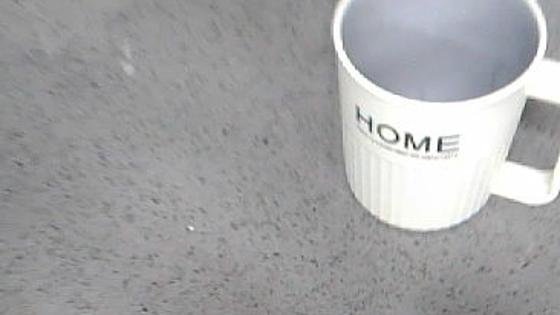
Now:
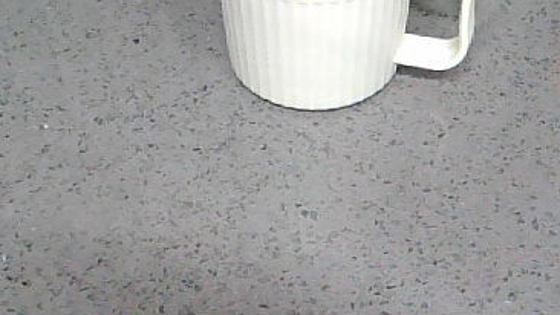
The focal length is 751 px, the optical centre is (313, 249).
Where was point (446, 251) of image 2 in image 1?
out of view
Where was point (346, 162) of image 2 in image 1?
[440, 286]
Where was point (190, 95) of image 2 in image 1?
[310, 204]
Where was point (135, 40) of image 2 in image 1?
[265, 141]
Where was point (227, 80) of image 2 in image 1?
[342, 189]
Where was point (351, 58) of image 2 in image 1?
[452, 200]
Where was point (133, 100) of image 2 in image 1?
[262, 205]
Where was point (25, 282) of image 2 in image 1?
out of view
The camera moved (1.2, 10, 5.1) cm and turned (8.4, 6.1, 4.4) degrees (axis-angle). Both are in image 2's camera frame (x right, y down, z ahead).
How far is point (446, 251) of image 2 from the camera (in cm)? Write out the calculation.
In image 1: out of view, so can't triangulate
Estimated depth ~ 27.2 cm
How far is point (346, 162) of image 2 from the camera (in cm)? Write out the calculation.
In image 1: (440, 286)
Lens distortion: small
Without the rotation = (440, 286) rotated by (-8.4, -6.1, -4.4) degrees = (367, 390)
Shift in y = 390 - 162 = 228 px
Pixels from centre = 390 - 249 = 141 px
Depth = (focal length * move down - pixels from centre * move ahead) / shift = (751 * 10 - 141 * 5.1) / 228 = (7510 - 719.1) / 228 = 6790.9 / 228 = 29.8 cm
